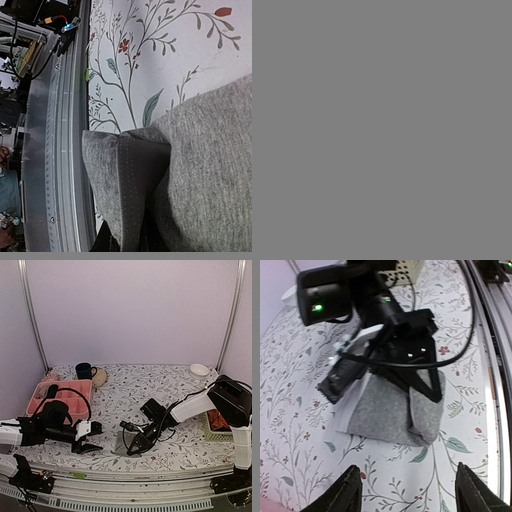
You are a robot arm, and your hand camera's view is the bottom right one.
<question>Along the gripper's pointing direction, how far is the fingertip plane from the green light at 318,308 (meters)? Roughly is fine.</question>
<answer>~0.13 metres.</answer>
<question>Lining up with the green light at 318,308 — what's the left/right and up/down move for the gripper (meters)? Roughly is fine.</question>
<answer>Left: 0.10 metres and up: 0.09 metres.</answer>
